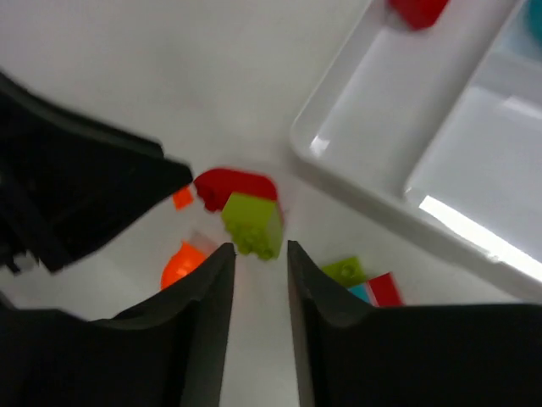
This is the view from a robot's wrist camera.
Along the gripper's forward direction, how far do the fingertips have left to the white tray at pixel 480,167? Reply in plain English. Something like 7 centimeters.
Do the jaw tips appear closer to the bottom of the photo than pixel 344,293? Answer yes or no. No.
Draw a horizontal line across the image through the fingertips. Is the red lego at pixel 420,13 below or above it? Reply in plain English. The red lego at pixel 420,13 appears above the fingertips in the image.
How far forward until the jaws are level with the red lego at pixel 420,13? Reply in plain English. 15 centimeters ahead.
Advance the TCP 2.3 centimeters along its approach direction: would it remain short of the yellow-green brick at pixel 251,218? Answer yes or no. yes
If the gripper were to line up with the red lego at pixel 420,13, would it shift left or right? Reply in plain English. Right, no doubt.
